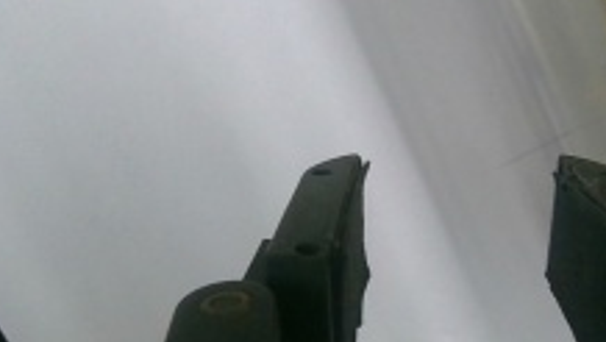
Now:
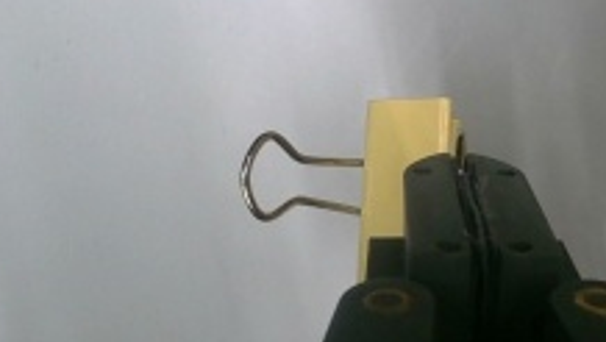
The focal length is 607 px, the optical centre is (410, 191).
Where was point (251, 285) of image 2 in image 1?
[190, 99]
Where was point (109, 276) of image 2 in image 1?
[69, 118]
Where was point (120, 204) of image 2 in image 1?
[62, 51]
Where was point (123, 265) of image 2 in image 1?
[78, 106]
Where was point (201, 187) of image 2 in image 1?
[127, 19]
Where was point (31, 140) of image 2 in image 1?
out of view
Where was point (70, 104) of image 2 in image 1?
out of view
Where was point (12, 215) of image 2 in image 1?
out of view
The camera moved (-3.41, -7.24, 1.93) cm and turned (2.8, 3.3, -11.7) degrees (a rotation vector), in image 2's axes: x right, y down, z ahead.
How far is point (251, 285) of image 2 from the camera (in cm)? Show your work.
Match in image 1: (190, 99)
Lens distortion: small
Without the rotation = (190, 99) rotated by (-2.8, -3.3, 11.7) degrees = (173, 81)
Disparity in y = 81 - 285 = -204 px
Pixels from centre = 81 - 191 = -110 px
Depth = (focal length * move down - pixels from centre * move ahead) / disparity = (607 * (-7.24) - (-110) * 1.93) / (-204) = (-4394.68 - (-212.3)) / (-204) = -4182.38 / (-204) = 20.5 cm
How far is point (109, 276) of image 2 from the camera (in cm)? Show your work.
Match in image 1: (69, 118)
Lens distortion: small
Without the rotation = (69, 118) rotated by (-2.8, -3.3, 11.7) degrees = (44, 73)
Disparity in y = 73 - 276 = -203 px
Pixels from centre = 73 - 191 = -118 px
Depth = (focal length * move down - pixels from centre * move ahead) / disparity = (607 * (-7.24) - (-118) * 1.93) / (-203) = (-4394.68 - (-227.74)) / (-203) = -4166.94 / (-203) = 20.5 cm
